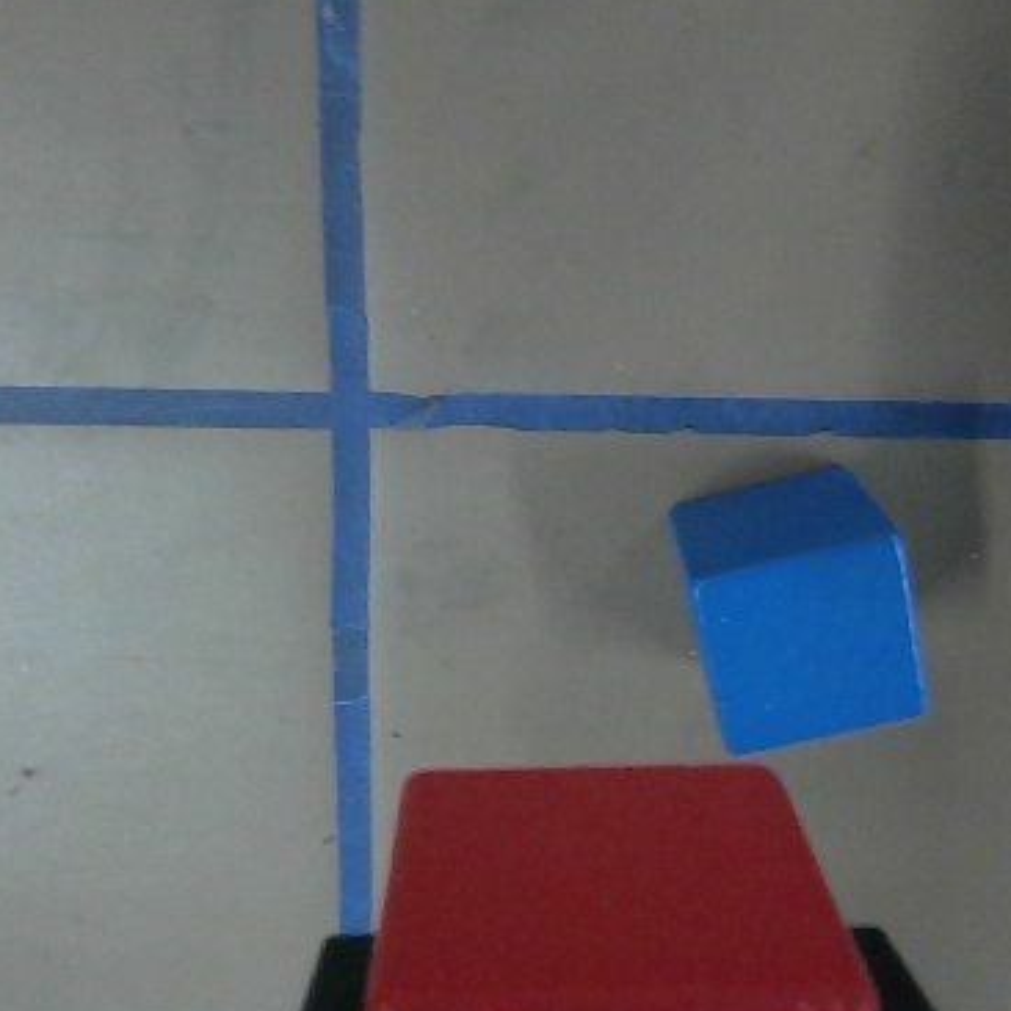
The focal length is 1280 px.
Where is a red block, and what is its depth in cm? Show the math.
Location: (625, 1006)
Edges: (371, 983), (871, 983)
Size in the image = 871 − 371 = 500 px
Actual size ≈ 5.0 cm
Depth = focal length × actual size / size in the image = 1280 × 5.0 / 500 = 12.8 cm
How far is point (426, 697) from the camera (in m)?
0.358
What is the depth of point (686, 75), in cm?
29.7
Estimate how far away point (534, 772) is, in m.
0.167
